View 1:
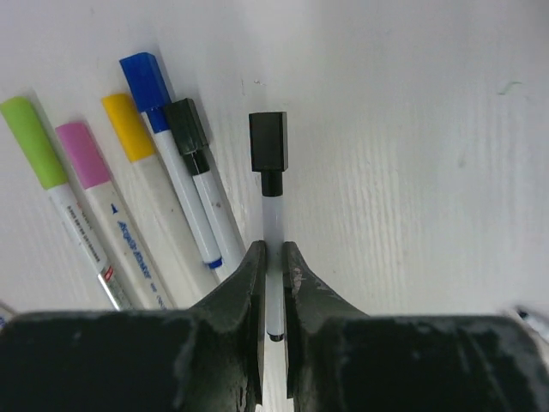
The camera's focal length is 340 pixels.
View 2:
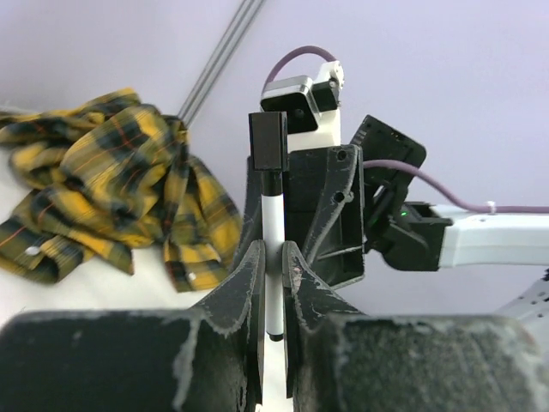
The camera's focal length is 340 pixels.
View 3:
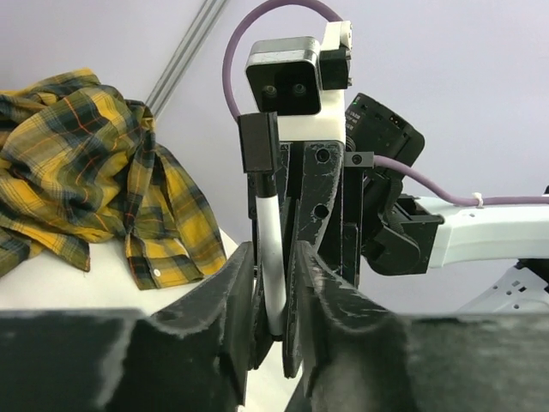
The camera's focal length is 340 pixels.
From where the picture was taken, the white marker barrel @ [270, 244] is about 0.139 metres away.
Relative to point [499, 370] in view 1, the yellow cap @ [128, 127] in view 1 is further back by 0.119 metres.
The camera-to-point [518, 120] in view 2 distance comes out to 0.639 metres.
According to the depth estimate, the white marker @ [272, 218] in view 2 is 0.139 metres from the camera.
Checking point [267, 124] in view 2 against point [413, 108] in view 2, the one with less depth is point [267, 124] in view 2.
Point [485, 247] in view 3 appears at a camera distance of 0.324 metres.
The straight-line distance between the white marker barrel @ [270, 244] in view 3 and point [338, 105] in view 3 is 0.103 metres.
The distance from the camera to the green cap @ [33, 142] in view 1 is 0.152 metres.
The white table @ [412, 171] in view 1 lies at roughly 0.162 metres from the camera.
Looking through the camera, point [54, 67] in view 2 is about 0.597 metres away.
